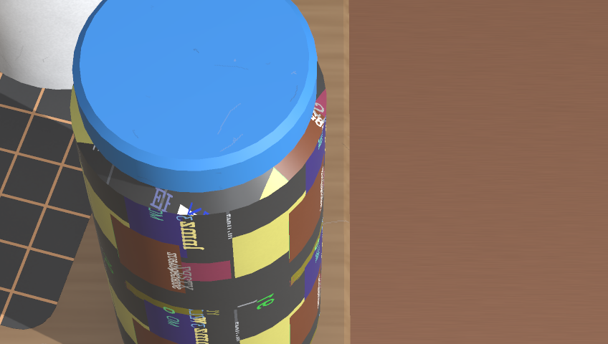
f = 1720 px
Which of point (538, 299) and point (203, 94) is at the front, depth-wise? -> point (203, 94)
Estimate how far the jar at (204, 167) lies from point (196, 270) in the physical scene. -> approx. 0.051 metres
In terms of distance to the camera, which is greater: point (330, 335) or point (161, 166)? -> point (330, 335)
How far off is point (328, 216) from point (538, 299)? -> approx. 0.834 metres
